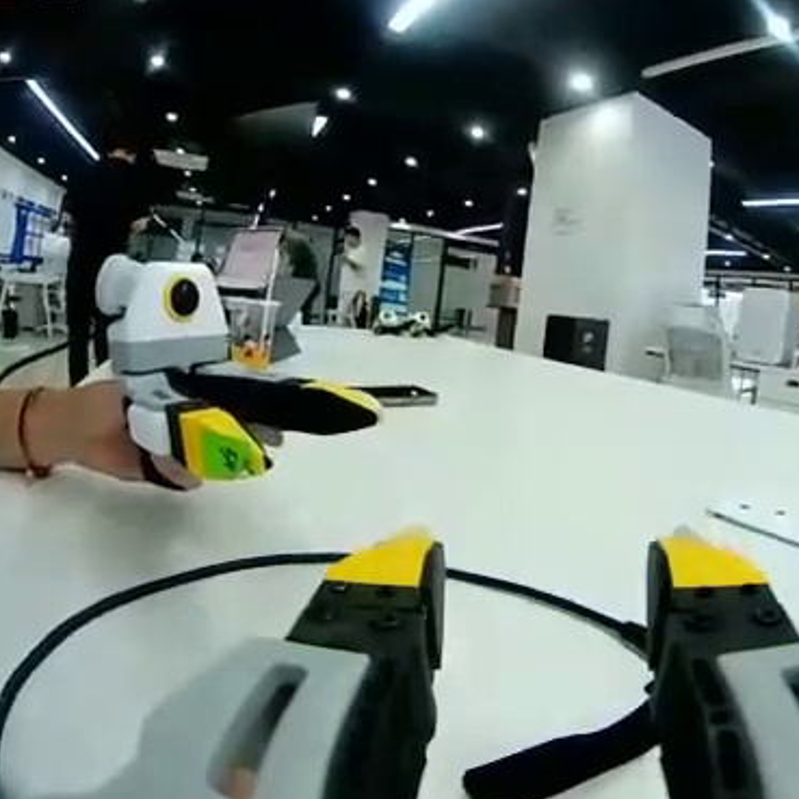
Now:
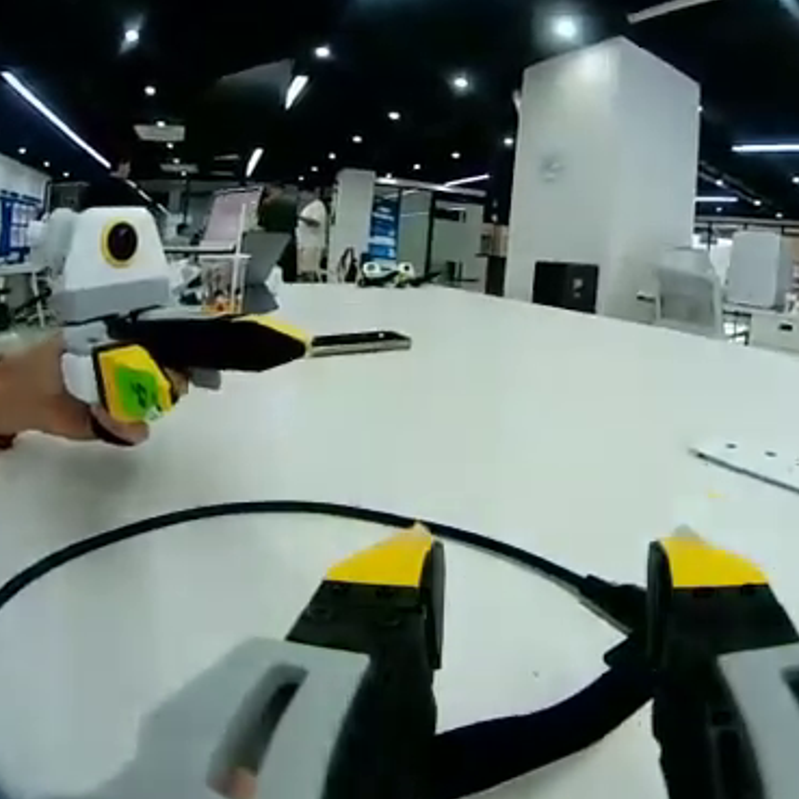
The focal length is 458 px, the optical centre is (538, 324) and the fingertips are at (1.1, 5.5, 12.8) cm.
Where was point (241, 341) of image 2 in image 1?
[310, 406]
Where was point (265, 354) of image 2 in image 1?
[334, 420]
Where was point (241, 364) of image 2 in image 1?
[307, 427]
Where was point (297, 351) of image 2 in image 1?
[369, 421]
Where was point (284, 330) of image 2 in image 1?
[355, 399]
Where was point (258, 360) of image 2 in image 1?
[327, 425]
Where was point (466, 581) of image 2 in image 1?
[492, 622]
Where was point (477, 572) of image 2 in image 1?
[502, 613]
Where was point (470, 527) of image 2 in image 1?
[491, 573]
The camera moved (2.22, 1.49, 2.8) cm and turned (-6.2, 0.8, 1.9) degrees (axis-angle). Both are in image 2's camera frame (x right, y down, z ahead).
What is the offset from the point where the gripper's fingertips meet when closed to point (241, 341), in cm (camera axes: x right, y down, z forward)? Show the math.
In image 1: (310, 406)
Lens distortion: too large to triangulate
Estimated depth ≈ 19.5 cm
Right of the camera ≈ -14.9 cm
Down from the camera ≈ 0.8 cm
From the fingertips = (right, down, depth) − fingertips = (-14.9, 0.8, 19.5) − (1.1, 5.5, 12.8) = (-16.0, -4.7, 6.7) cm
If I closed now, would that point be between the fingertips? no
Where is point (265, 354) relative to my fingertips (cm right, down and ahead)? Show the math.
In image 1: (334, 420)
Lens distortion: too large to triangulate
Estimated depth ≈ 19.5 cm
Right of the camera ≈ -13.4 cm
Down from the camera ≈ 1.4 cm
From the fingertips = (right, down, depth) − fingertips = (-13.4, 1.4, 19.5) − (1.1, 5.5, 12.8) = (-14.5, -4.1, 6.7) cm
If I closed now, would that point be between the fingertips? no
